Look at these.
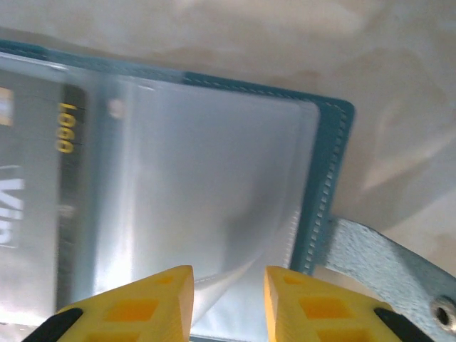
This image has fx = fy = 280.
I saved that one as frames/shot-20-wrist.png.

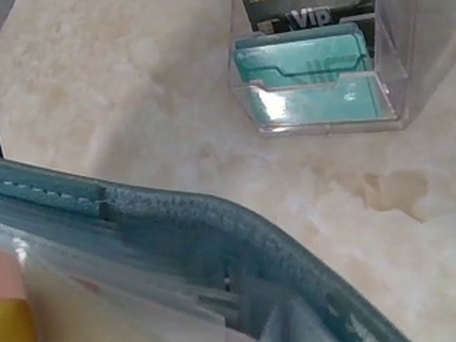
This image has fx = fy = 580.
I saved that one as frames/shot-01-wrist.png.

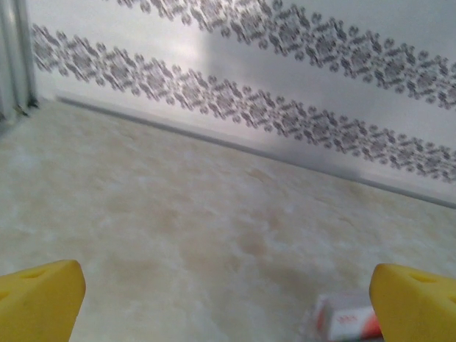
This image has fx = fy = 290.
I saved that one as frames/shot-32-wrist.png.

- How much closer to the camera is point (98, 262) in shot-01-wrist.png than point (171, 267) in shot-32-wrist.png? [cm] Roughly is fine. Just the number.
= 22
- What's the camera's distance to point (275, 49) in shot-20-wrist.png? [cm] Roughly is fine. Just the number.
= 9
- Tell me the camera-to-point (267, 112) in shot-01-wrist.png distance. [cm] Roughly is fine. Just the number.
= 37
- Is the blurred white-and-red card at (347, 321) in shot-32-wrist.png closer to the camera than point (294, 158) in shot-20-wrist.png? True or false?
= false
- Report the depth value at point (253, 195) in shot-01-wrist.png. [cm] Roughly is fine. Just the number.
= 38
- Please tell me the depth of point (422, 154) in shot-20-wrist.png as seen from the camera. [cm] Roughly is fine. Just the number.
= 10
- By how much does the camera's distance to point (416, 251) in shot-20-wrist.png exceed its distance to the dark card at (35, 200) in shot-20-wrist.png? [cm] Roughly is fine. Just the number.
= 2
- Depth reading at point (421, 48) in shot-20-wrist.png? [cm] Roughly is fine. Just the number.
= 10
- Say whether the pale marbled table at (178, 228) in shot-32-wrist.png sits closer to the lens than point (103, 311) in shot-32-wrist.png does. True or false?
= false
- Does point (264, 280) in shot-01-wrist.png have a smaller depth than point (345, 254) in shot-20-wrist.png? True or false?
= true
